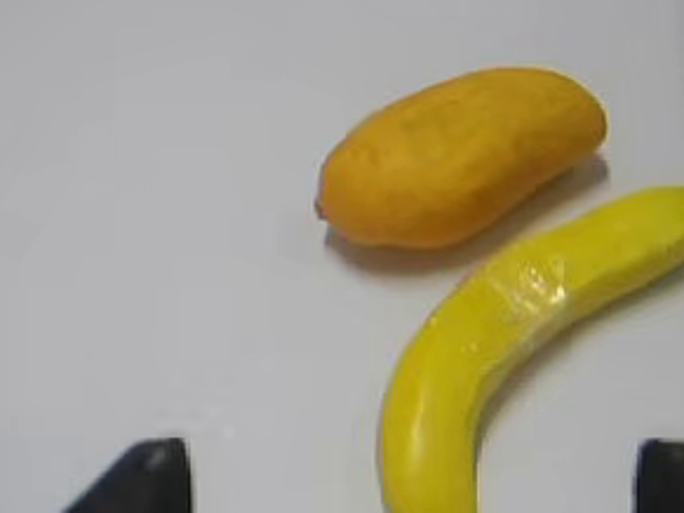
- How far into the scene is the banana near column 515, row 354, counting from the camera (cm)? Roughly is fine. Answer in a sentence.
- Seen from the camera, the banana near column 515, row 354 lies at a depth of 39 cm.
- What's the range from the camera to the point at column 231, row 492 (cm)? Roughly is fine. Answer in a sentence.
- The camera sees the point at column 231, row 492 at a depth of 39 cm.
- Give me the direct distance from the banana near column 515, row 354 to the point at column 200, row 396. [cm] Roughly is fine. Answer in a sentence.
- The direct distance between the banana near column 515, row 354 and the point at column 200, row 396 works out to 11 cm.
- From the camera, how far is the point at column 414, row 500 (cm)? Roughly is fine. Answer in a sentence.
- The depth of the point at column 414, row 500 is 36 cm.
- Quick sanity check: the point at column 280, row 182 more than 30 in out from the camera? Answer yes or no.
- no
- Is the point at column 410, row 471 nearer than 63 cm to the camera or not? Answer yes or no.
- yes
